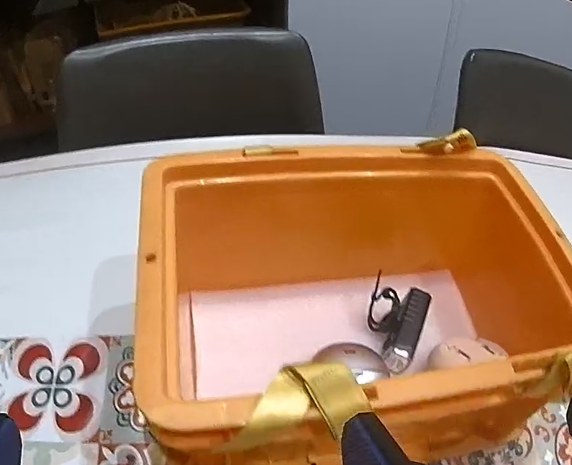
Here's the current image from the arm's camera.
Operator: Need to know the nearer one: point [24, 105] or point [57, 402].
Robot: Point [57, 402].
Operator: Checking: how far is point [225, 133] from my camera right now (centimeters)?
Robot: 63.4 centimetres.
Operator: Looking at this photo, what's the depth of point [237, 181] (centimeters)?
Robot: 30.8 centimetres.
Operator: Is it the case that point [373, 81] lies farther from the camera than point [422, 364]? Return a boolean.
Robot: True
